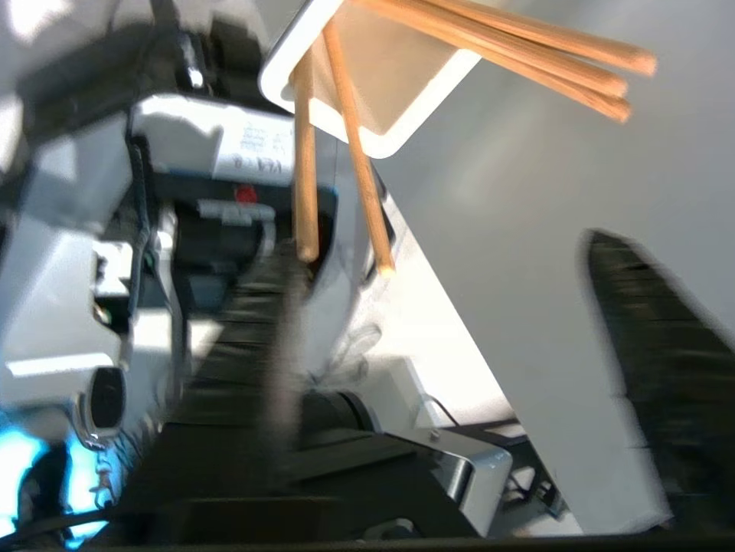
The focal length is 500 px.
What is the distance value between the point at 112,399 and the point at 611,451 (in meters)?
0.354

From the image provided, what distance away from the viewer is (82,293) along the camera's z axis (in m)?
0.711

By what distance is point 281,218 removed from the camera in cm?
72.3

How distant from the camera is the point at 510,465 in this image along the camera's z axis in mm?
494

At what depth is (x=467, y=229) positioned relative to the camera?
23.0cm

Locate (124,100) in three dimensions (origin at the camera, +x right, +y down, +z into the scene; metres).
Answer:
(-0.257, -0.186, 0.548)

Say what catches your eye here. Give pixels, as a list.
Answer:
- chopsticks (360, 160)

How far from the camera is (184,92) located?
0.549m

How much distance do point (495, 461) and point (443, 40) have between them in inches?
15.56

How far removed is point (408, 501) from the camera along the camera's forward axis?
405 mm

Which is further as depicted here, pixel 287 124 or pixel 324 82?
pixel 287 124

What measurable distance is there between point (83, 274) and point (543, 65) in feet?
2.219

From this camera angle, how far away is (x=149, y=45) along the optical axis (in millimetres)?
573

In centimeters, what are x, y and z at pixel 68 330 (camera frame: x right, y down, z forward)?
(-43.4, 7.9, 75.3)

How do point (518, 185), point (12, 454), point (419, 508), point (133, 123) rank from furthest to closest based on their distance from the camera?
point (12, 454) > point (133, 123) > point (419, 508) > point (518, 185)

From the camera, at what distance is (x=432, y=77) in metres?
0.216

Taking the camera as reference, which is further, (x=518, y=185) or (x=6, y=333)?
(x=6, y=333)

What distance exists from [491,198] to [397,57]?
7.5 centimetres
